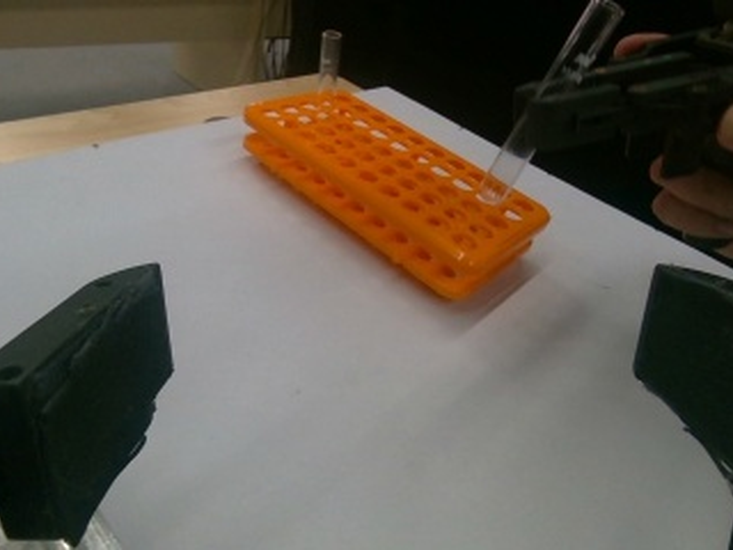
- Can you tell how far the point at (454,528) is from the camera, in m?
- 0.23 m
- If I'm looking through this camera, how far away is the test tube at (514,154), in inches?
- 9 in
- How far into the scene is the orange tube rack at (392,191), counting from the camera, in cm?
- 37 cm
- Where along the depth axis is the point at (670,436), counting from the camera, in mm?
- 309 mm
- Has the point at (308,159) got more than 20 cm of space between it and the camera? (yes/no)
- Yes
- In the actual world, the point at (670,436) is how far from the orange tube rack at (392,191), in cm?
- 24 cm
